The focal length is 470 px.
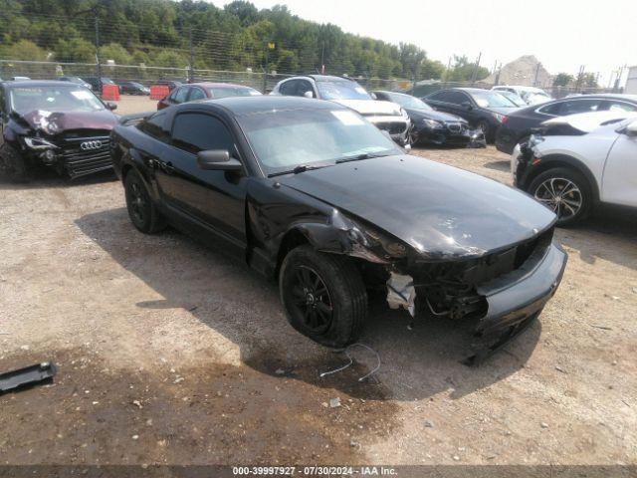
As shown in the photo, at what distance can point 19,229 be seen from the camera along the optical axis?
5.48 metres

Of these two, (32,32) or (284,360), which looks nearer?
(284,360)

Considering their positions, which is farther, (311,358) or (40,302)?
(40,302)

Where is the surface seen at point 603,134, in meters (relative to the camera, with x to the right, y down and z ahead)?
(3.23, -1.18, 5.27)

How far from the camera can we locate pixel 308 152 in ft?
12.3

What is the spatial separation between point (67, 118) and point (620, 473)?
795 cm

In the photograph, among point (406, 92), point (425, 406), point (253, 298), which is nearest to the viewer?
point (425, 406)

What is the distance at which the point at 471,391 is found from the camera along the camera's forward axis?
110 inches

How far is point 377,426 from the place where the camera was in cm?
252

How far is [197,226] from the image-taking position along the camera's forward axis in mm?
4242

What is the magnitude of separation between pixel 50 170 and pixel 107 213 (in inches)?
108

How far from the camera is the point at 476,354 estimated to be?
289cm

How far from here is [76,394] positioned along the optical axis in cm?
276

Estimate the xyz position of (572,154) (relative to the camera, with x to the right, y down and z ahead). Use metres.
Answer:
(2.96, -0.98, 5.41)

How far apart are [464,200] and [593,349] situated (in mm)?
1386

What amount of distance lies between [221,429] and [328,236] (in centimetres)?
124

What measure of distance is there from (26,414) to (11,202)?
495cm

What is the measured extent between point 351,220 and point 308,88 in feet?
24.8

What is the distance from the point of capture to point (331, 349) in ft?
10.3

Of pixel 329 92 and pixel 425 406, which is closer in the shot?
pixel 425 406

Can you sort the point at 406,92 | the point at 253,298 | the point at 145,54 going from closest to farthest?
the point at 253,298 < the point at 406,92 < the point at 145,54

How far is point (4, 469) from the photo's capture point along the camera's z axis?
2232 millimetres

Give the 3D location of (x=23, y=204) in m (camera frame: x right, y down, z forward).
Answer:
(-4.07, -0.47, 6.42)
